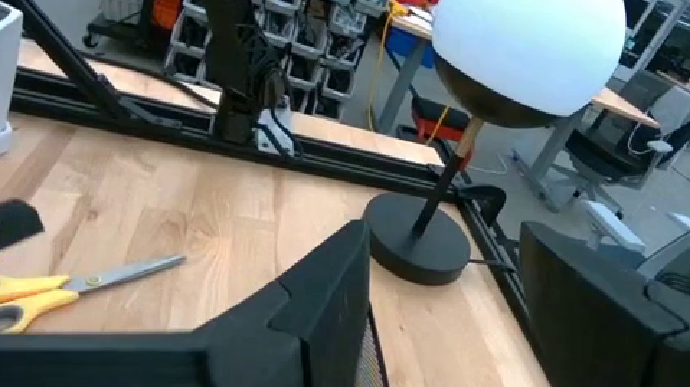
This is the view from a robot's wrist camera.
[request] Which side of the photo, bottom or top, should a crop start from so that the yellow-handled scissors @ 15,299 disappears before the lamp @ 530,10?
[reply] bottom
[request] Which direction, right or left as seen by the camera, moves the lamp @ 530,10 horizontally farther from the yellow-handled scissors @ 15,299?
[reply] right
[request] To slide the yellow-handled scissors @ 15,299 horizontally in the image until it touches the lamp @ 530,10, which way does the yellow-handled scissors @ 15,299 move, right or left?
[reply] right
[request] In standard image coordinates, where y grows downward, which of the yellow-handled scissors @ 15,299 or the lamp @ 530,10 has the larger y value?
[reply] the yellow-handled scissors
